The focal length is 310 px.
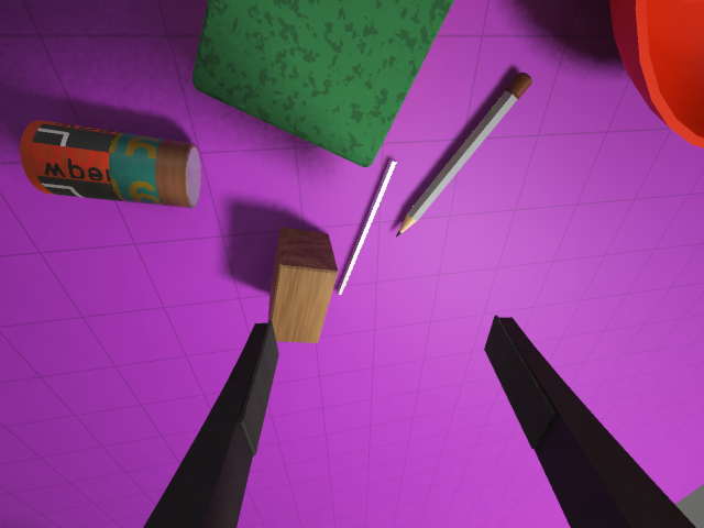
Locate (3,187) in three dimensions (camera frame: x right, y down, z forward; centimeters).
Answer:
(-14.4, -3.2, 12.8)

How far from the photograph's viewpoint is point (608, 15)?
13.4 centimetres

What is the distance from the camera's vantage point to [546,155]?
0.542 ft

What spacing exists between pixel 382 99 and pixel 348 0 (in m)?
0.028

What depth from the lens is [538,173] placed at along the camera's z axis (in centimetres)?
17.0

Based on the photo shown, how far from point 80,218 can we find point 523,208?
0.227m

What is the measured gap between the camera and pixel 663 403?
1.237ft

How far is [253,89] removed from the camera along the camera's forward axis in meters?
0.096

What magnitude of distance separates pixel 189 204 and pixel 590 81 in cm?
19.1

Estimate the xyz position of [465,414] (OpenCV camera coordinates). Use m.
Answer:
(0.112, 0.147, 0.303)

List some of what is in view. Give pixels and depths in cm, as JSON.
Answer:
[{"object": "battery", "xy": [110, 165], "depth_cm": 10.9}, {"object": "block", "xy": [301, 285], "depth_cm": 13.7}, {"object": "pencil", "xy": [468, 147], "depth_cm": 14.8}]

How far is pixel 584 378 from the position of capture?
0.308m

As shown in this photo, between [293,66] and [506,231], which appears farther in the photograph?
[506,231]

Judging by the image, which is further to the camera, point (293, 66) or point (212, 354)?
point (212, 354)

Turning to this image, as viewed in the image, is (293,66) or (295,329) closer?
(293,66)

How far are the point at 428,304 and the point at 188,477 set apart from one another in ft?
0.563

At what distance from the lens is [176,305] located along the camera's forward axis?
0.174 metres

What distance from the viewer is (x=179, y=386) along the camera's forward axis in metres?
0.210
